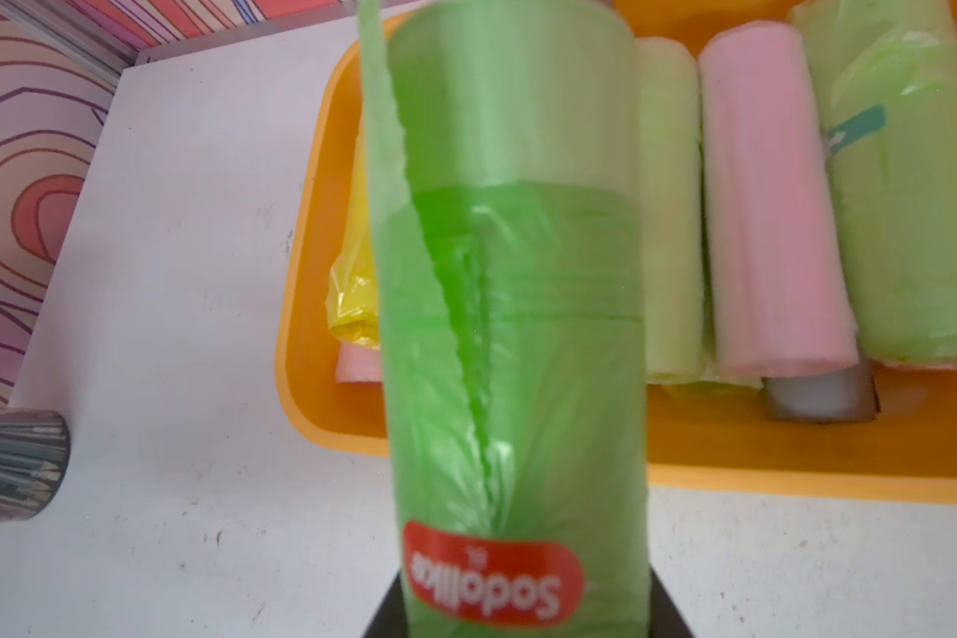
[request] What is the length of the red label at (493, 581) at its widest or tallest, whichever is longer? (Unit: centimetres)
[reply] 2.6
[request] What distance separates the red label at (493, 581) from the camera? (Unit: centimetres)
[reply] 6.7
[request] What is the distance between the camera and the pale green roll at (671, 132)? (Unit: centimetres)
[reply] 21.0
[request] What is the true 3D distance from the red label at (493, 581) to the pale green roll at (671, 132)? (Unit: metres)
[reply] 0.186
